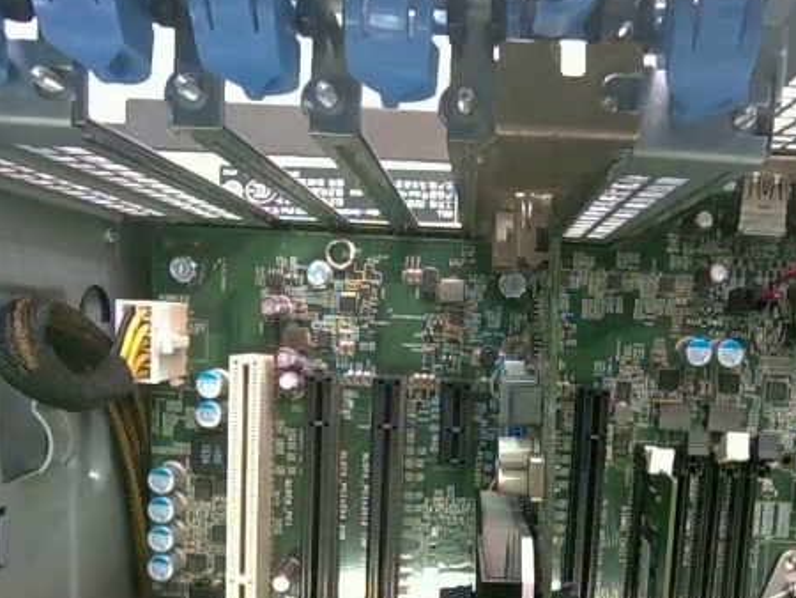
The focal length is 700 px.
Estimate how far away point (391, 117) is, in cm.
10.4
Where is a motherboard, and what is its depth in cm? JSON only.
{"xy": [374, 314], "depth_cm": 21.2}
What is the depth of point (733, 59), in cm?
8.8
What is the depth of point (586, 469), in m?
0.214
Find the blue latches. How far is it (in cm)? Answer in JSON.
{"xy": [391, 20], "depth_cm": 8.7}
